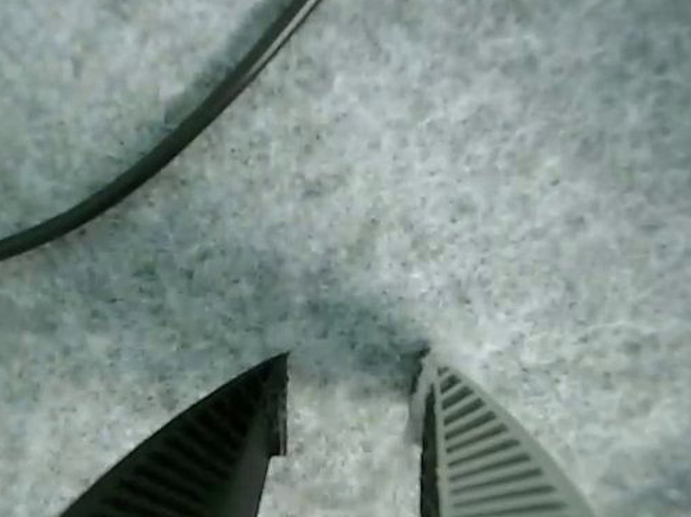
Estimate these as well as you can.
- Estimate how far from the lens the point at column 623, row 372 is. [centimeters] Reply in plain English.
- Measured from the camera, the point at column 623, row 372 is 12.3 centimeters away.
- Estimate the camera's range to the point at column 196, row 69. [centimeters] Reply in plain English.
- The point at column 196, row 69 has a depth from the camera of 10.3 centimeters.
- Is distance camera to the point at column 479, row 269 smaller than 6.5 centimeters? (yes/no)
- No.
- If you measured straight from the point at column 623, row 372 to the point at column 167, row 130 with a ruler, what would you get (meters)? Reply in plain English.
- The estimated distance from the point at column 167, row 130 to the point at column 623, row 372 is 0.096 meters.
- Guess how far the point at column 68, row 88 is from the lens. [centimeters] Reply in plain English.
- The distance between the lens and the point at column 68, row 88 is 10.4 centimeters.
